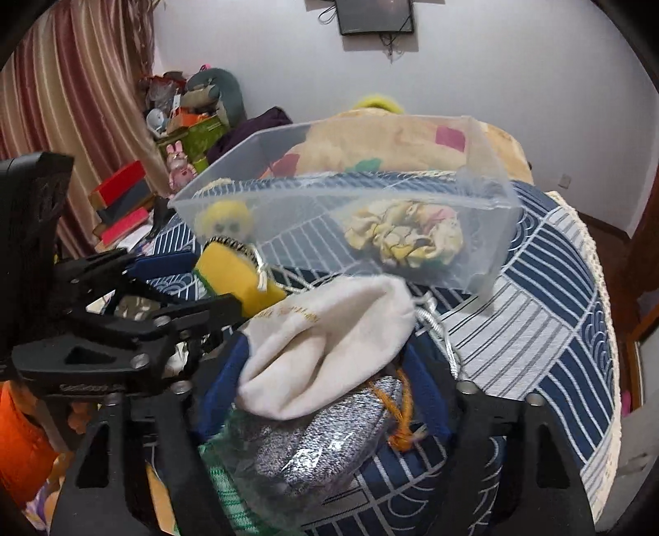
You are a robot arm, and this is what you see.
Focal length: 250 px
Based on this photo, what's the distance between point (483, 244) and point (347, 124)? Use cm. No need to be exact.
20
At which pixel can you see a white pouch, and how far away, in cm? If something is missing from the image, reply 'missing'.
(330, 330), 10 centimeters
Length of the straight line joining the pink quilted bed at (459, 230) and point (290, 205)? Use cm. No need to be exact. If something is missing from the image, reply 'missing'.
missing
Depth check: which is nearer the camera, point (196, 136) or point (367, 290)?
point (367, 290)
